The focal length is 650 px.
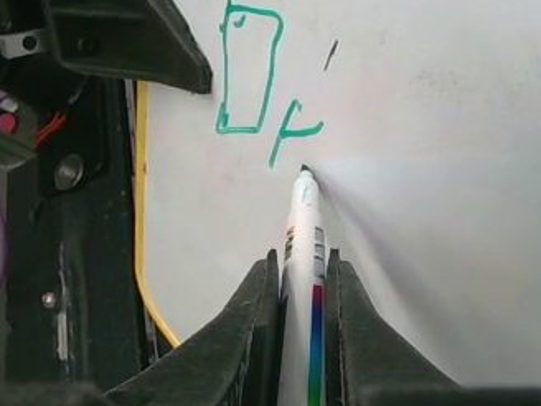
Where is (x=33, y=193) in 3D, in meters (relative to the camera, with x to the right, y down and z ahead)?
(-0.192, -0.008, 0.550)

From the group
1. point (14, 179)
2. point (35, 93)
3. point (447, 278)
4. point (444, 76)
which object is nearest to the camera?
point (444, 76)

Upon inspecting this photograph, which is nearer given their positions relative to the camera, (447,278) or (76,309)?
(447,278)

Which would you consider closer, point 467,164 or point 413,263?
point 467,164

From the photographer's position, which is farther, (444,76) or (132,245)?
(132,245)

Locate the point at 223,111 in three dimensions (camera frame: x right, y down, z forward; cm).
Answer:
(-1.6, -3.3, 23.3)

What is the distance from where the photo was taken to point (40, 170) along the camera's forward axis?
551 millimetres

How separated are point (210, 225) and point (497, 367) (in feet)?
0.465

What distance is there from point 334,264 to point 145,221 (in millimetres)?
198

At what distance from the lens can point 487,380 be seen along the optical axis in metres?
0.168

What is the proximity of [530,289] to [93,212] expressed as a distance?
0.411 metres

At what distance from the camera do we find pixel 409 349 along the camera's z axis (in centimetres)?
9.3

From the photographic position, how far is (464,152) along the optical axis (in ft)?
0.488

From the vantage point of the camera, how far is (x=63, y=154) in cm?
54.2

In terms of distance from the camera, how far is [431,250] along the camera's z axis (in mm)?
168

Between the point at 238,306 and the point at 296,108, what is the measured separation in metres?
0.095

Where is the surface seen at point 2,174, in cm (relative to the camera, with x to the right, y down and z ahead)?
(-23.0, -2.5, 58.3)

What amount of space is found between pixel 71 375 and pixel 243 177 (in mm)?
291

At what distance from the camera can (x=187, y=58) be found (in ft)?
0.754

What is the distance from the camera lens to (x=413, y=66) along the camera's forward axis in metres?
0.153

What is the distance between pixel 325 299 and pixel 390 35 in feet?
0.222

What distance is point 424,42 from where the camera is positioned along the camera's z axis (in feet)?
0.485

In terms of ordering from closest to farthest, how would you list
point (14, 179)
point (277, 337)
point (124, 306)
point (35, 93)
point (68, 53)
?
point (277, 337), point (68, 53), point (124, 306), point (35, 93), point (14, 179)
